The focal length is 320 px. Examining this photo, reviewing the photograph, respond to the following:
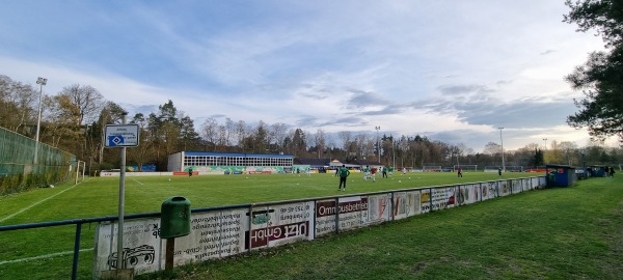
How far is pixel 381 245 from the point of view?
7.64m

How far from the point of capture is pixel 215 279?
531cm

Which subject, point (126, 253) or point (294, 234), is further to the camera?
point (294, 234)

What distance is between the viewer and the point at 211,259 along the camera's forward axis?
6.27 meters

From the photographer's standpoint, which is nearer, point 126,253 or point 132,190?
point 126,253

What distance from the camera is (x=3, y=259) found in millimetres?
6215

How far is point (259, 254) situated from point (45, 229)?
6.70 meters

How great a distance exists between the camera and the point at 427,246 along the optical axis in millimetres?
7543

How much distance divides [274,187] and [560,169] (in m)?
24.0

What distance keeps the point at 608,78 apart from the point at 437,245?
13.5 m

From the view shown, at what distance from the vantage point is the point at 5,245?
729cm

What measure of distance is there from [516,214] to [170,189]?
22.0m

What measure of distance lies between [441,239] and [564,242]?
9.50ft

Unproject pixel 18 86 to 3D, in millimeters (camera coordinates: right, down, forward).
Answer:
(-46080, -8400, 50375)

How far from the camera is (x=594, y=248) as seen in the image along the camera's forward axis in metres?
7.35

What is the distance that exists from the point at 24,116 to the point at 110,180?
2759 centimetres

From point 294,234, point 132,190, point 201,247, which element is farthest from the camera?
point 132,190

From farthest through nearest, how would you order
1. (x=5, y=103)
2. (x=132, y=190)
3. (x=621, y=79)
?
(x=5, y=103), (x=132, y=190), (x=621, y=79)

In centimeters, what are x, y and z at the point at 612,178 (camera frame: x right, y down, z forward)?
(3720, 482, 3969)

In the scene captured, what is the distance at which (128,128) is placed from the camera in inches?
209

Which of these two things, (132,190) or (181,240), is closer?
(181,240)

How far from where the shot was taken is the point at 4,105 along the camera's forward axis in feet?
154

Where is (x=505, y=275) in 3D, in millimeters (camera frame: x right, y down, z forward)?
(3359, 2350, 5562)
